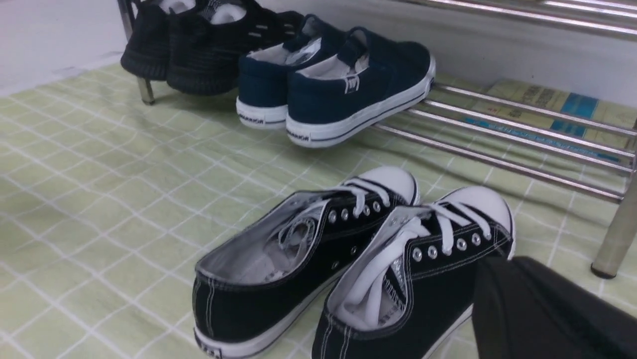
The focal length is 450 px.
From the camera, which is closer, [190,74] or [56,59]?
[190,74]

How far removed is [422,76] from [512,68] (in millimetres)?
332

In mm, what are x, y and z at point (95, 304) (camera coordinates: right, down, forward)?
(-189, 102, 383)

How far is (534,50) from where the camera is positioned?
78.6 centimetres

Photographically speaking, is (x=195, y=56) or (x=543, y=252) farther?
(x=195, y=56)

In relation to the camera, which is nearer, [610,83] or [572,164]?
[572,164]

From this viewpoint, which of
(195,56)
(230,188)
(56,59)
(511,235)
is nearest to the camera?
(511,235)

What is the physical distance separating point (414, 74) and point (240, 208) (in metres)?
0.276

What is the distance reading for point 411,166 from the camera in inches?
22.89

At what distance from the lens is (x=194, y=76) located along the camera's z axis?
0.642 meters

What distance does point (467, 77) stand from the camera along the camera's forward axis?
0.867 metres

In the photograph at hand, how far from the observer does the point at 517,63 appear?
0.810 meters

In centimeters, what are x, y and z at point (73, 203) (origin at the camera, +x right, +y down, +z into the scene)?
(-26.7, 2.1, 49.5)

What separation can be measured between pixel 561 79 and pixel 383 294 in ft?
2.108

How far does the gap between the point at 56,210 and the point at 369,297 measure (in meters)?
0.355

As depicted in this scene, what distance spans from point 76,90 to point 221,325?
1.987ft

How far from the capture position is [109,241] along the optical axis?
0.446 m

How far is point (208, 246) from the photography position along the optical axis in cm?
44.0

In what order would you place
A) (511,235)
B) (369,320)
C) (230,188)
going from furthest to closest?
(230,188)
(511,235)
(369,320)

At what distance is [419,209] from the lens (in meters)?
0.366

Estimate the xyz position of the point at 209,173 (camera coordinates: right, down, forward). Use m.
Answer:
(-0.135, -0.013, 0.555)

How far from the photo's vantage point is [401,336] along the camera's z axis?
0.308 metres
